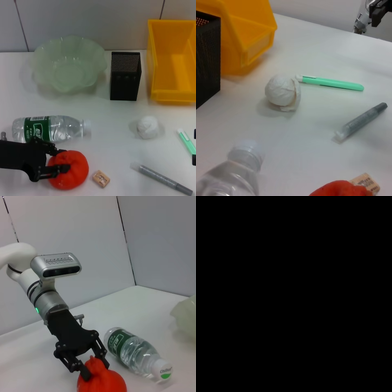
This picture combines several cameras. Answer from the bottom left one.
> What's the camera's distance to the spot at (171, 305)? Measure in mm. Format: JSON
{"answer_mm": 749}
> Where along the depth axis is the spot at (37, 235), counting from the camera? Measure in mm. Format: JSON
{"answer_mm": 896}
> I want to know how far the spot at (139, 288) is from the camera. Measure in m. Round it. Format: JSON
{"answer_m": 1.00}
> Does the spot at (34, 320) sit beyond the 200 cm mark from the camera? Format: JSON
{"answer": false}
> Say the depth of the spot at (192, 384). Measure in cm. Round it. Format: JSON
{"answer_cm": 41}
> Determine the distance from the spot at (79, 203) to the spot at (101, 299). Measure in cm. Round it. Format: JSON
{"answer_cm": 37}
